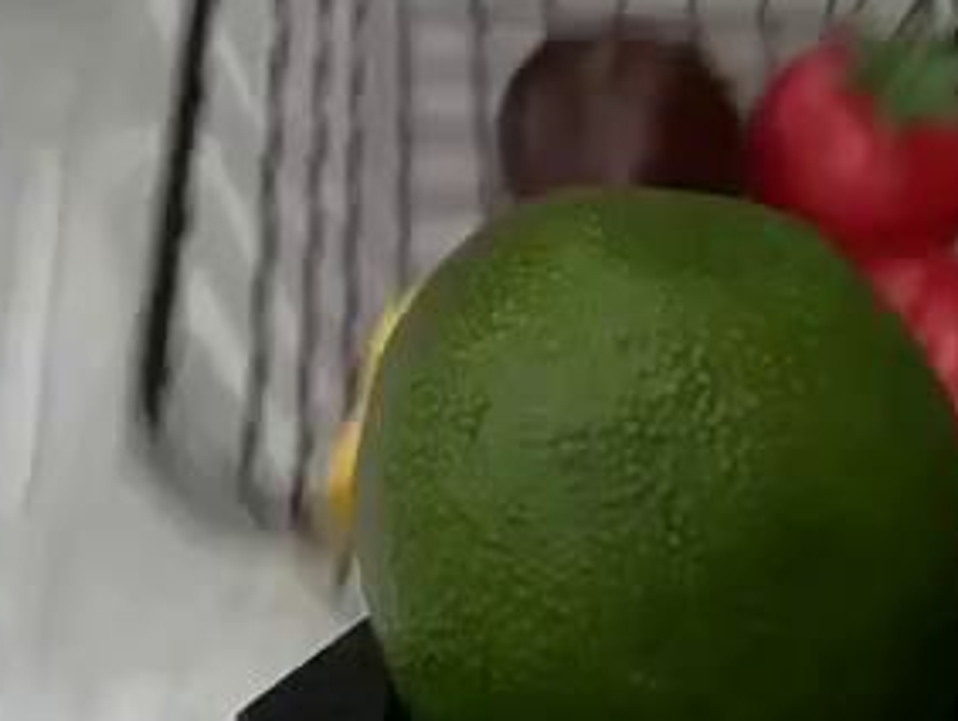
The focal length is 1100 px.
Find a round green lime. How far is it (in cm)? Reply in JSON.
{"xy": [670, 535], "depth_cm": 6.7}
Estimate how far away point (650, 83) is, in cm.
27.7
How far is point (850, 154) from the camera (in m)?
0.278
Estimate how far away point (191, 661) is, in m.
0.259
